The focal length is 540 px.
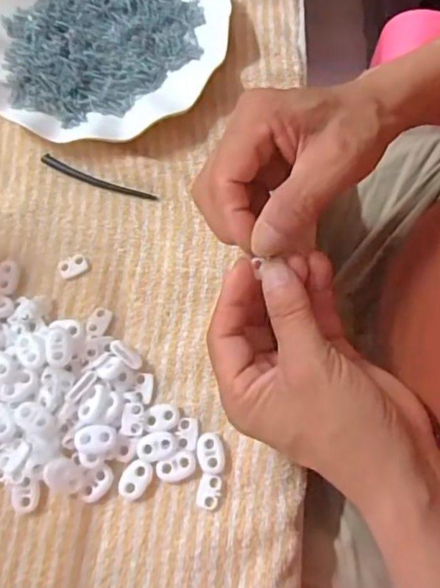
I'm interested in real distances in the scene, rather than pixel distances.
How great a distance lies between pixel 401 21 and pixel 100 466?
15.22 inches

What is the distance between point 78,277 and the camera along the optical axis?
14.09 inches

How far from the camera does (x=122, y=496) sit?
317 millimetres

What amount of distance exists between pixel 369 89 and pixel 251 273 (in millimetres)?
124

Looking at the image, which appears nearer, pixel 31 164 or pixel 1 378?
pixel 1 378

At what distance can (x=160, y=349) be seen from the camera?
13.47 inches

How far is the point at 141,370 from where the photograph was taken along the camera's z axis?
336mm

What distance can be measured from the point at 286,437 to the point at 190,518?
0.297 feet

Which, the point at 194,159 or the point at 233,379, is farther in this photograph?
the point at 194,159

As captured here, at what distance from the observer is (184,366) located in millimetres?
338

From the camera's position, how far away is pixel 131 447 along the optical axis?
0.325 meters

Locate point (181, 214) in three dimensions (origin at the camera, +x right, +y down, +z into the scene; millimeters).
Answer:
(-26, -54, 364)

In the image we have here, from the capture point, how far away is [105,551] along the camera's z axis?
31.5 centimetres

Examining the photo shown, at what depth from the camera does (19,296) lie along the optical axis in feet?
1.174

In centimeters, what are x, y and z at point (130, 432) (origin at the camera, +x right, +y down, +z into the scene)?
(-5.1, 7.9, 32.3)

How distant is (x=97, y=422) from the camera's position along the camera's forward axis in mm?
318

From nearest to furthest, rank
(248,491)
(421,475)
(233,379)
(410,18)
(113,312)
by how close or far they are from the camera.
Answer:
(421,475) < (233,379) < (248,491) < (113,312) < (410,18)

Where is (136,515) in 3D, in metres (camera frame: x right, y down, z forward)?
(-0.047, 0.124, 0.319)

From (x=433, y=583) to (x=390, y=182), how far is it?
0.283m

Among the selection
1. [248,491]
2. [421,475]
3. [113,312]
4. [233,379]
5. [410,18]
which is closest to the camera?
[421,475]

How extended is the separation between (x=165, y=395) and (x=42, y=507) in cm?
9.1

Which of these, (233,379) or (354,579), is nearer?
(233,379)

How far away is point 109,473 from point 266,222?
0.168 metres
